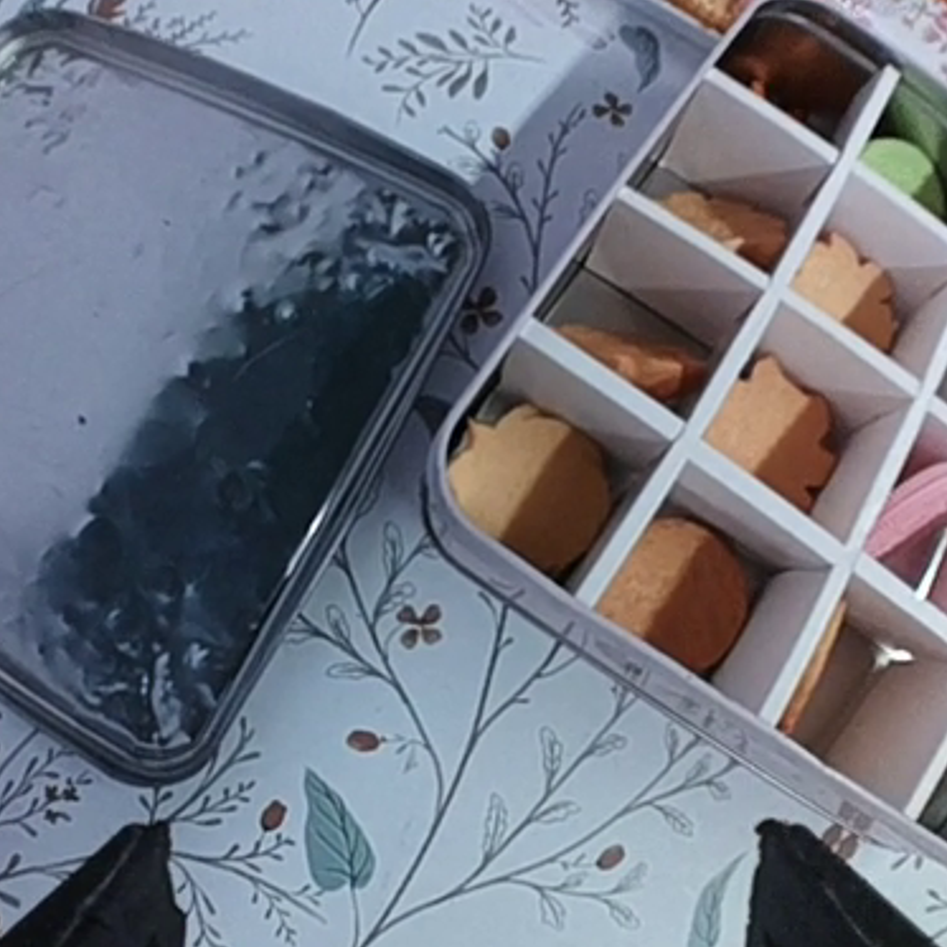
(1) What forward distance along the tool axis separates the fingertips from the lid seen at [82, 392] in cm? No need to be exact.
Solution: ~14 cm.
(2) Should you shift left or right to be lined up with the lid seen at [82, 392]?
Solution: Left.
